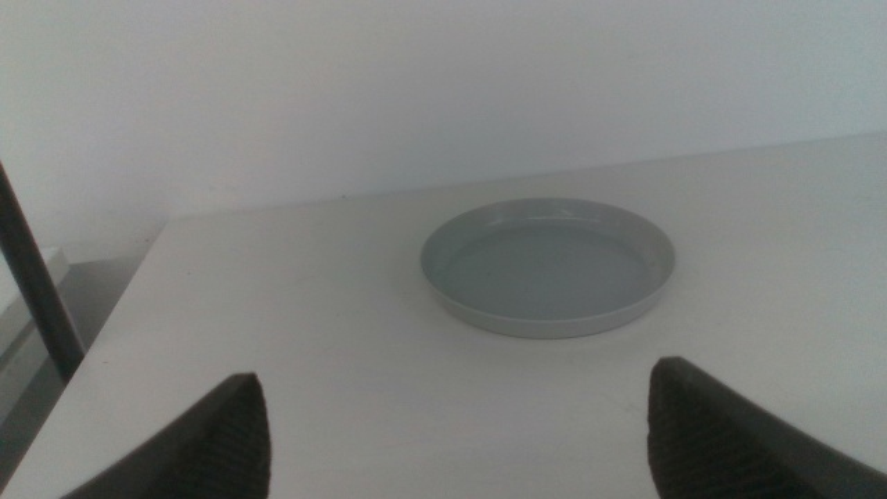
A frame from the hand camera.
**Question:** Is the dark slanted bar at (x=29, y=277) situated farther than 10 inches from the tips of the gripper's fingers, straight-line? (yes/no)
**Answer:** Yes.

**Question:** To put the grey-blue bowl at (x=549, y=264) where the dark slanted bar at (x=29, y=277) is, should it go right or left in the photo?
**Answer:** Left.

